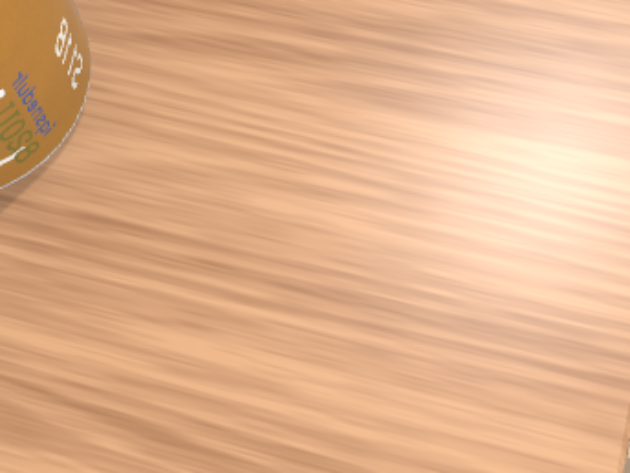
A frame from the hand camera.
(1) Q: distance between pixel x=586, y=98 and pixel x=231, y=363, in inches? Answer in JSON.
Solution: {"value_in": 4.6}
(2) what depth is pixel x=295, y=253 at
Measure in inches. Answer in JSON.
Solution: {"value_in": 9.8}
(3) need distance pixel x=141, y=461 to pixel x=295, y=253
Measure in inches. Answer in JSON.
Solution: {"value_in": 2.6}
(4) Camera-to-pixel x=586, y=98 range, in inches? Answer in JSON.
Solution: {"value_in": 10.4}
(5) What's the camera's distance to pixel x=198, y=318, in inches? Answer in JSON.
Solution: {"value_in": 9.6}
